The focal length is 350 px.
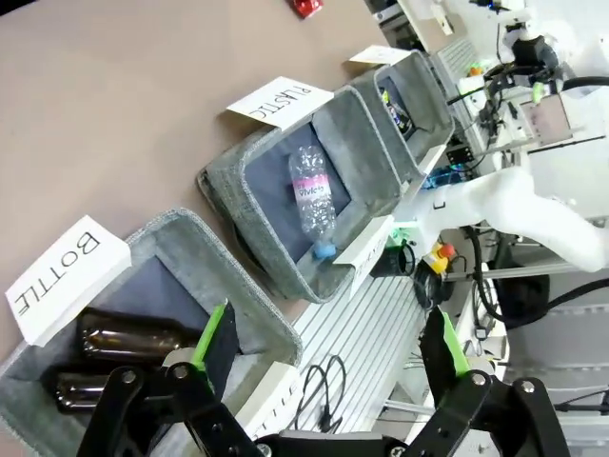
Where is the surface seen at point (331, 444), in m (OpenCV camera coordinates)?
(0.007, 0.056, 0.080)

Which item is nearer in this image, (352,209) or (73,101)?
(73,101)

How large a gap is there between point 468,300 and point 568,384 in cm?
264.2

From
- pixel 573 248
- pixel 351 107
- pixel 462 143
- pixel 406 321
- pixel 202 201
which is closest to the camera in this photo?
pixel 202 201

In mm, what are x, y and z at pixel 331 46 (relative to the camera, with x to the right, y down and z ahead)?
(56, -396, 656)

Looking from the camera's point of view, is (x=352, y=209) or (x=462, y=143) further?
(x=462, y=143)

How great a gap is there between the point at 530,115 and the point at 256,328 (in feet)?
8.678

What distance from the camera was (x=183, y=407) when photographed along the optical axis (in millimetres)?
85

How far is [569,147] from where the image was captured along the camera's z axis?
224.0 cm

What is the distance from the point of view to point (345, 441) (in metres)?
0.081

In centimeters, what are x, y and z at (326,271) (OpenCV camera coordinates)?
(3.3, 5.7, 51.2)

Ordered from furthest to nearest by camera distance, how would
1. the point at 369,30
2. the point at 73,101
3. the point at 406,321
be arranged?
the point at 406,321
the point at 369,30
the point at 73,101

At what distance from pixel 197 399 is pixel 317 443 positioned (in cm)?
3.7

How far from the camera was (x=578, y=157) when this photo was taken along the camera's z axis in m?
2.242

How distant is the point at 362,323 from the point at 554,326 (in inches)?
118.98

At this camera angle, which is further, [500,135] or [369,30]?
[500,135]

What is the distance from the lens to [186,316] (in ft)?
1.299

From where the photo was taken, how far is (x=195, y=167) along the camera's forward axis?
43.2 cm

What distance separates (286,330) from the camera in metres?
0.374

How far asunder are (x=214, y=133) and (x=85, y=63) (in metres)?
0.208

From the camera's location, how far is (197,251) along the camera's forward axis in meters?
0.372

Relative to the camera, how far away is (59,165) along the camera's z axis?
0.312m

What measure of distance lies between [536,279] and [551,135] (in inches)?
43.34
